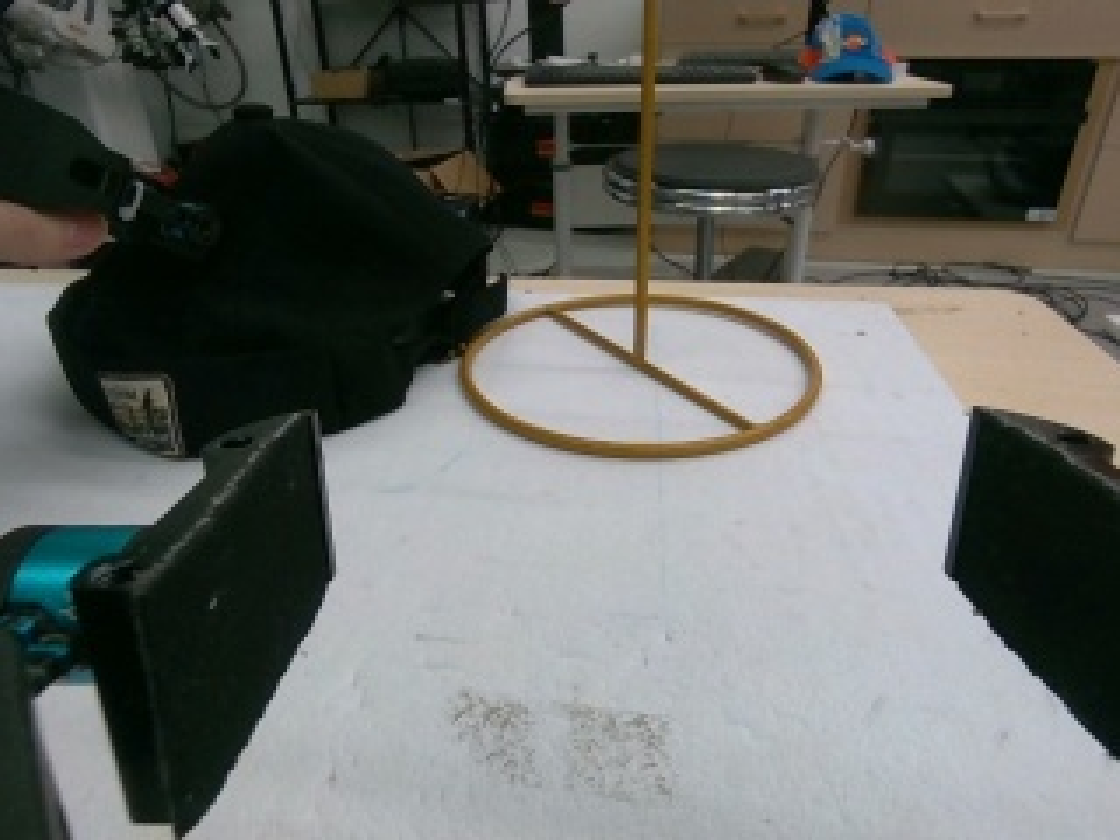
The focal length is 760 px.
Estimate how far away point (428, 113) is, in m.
3.016
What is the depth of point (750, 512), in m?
0.246
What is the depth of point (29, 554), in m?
0.068
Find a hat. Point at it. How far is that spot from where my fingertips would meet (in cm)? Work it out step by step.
Where the fingertips would meet: at (619, 463), depth ≈ 11.2 cm
Hat: at (341, 292), depth ≈ 30.8 cm
Ahead = object depth − fingertip depth = 30.8 − 11.2 = 19.6 cm
Right of the fingertips ≈ -9.7 cm
Down from the fingertips ≈ -5.8 cm
Distance = √(ahead² + right² + down²) = √(19.6² + (-9.7)² + (-5.8)²) = 22.6 cm
